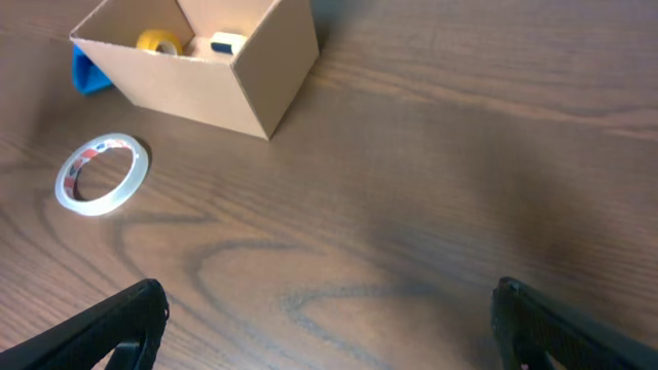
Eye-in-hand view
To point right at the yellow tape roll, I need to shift 7.7in left and 2.5in up.
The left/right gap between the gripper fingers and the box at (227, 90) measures 3.4in left.
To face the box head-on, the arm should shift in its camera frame up.
